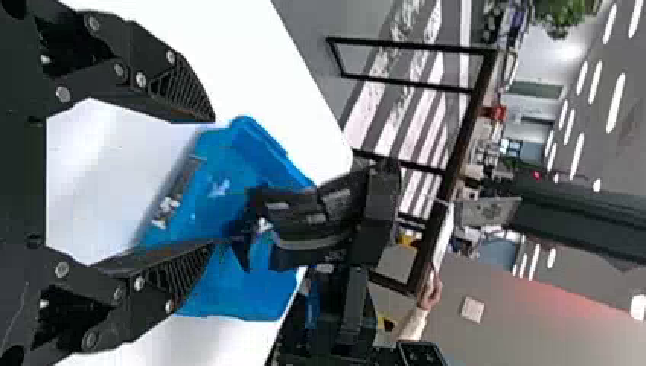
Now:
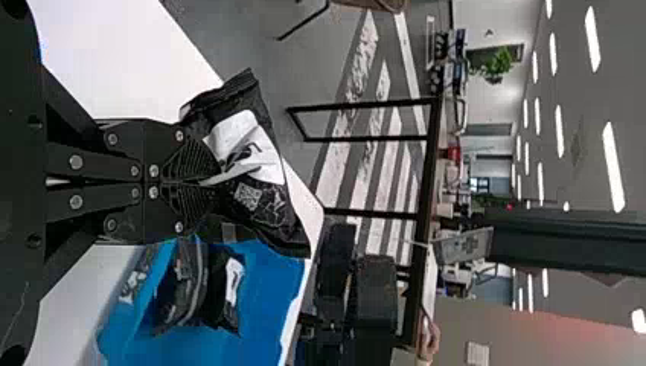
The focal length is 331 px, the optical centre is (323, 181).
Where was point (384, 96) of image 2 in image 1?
[432, 38]
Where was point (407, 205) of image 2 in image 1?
[431, 157]
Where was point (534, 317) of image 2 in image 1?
[532, 286]
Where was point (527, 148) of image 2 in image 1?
[573, 116]
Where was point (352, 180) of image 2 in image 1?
[382, 124]
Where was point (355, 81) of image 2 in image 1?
[404, 16]
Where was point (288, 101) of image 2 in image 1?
[330, 29]
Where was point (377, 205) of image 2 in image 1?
[401, 153]
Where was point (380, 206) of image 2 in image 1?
[404, 155]
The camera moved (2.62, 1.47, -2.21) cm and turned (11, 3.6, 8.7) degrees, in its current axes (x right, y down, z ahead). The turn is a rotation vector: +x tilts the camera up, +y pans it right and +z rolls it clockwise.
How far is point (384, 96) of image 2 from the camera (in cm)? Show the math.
In image 1: (432, 38)
Lens distortion: small
Corrected for the turn = (432, 38) rotated by (-11, -3.6, -8.7) degrees = (387, 98)
Parallax in x = 387 − 384 = 3 px, too small to triangulate
Depth by eye ≈ 427.0 cm
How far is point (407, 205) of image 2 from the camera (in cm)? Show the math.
In image 1: (431, 157)
Lens distortion: small
Corrected for the turn = (431, 157) rotated by (-11, -3.6, -8.7) degrees = (408, 206)
Parallax in x = 408 − 407 = 1 px, too small to triangulate
Depth by eye ≈ 575.9 cm
